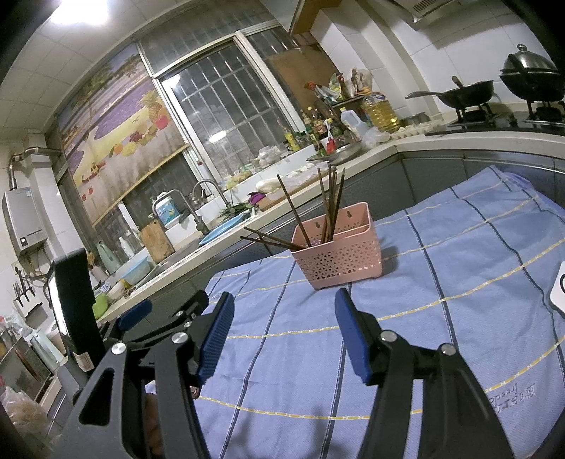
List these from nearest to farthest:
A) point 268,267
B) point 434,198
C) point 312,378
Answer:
point 312,378 < point 434,198 < point 268,267

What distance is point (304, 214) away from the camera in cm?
88.2

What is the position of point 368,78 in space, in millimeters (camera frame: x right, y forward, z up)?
(519, 985, 1008)

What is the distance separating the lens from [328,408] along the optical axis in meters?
0.220

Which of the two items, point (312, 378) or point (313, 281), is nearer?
point (312, 378)

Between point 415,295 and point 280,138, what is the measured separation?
1.525m

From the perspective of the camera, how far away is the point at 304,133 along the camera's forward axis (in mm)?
1337

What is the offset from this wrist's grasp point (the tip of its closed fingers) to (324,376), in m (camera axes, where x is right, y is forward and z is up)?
(0.057, 0.139, -0.159)

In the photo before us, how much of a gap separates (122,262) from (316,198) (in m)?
1.596

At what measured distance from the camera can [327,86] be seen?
1222 mm

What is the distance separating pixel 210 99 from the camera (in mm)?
1346

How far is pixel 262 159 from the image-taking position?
1322 millimetres

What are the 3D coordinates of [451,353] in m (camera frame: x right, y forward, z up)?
(0.065, 0.057, -0.043)

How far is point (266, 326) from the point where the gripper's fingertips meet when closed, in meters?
0.331

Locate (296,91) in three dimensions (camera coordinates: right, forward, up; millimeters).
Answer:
(86, 1271, 1064)

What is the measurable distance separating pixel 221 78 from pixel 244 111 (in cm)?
37.9

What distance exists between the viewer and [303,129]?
1.358 metres

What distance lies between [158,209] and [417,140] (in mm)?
1542

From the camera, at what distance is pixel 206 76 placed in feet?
4.181

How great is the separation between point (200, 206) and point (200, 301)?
128.8cm

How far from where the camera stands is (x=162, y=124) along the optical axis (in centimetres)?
119.6

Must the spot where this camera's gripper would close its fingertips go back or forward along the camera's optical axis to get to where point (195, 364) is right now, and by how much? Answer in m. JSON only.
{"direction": "back", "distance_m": 0.062}

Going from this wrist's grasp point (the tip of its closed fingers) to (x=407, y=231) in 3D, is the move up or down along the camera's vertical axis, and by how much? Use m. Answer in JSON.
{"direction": "up", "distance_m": 0.063}

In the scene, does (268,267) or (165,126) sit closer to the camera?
(268,267)

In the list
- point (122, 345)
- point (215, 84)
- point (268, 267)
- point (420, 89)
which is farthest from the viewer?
point (215, 84)

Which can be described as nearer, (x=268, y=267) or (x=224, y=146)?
(x=268, y=267)

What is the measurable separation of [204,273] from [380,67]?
1566mm
